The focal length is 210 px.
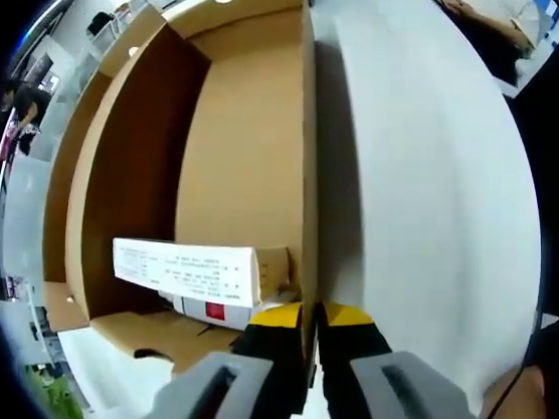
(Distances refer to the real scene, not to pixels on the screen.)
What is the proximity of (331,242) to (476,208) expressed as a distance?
129 millimetres

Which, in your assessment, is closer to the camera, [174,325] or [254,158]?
[174,325]

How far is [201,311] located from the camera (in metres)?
0.130

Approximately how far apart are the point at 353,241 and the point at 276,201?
0.206 feet

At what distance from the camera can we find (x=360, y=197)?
5.77 inches

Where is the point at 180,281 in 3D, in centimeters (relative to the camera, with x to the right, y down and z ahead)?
(-5.2, 3.7, 9.8)

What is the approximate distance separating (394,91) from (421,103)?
0.028 meters

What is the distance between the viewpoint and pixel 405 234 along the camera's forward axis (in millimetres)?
133

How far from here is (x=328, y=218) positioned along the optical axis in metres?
0.150

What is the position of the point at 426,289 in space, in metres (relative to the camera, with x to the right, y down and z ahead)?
(0.107, 0.060, 0.121)

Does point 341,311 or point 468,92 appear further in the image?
point 468,92

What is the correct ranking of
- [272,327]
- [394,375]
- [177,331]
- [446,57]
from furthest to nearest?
[446,57] > [177,331] > [272,327] > [394,375]

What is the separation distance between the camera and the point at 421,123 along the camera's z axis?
142 millimetres

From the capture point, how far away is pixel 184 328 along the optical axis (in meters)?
0.119

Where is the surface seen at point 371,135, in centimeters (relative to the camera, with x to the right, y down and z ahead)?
(7.3, -6.1, 15.2)

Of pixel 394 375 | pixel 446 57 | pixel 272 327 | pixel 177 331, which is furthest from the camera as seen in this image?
pixel 446 57

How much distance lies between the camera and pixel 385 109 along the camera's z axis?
0.153 metres

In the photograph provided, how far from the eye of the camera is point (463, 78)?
13.5cm

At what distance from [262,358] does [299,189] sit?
0.386 feet

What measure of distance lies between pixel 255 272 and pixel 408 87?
20.4 cm

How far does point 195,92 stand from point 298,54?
121 millimetres

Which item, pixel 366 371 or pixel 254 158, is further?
pixel 254 158

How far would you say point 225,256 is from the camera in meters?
0.093
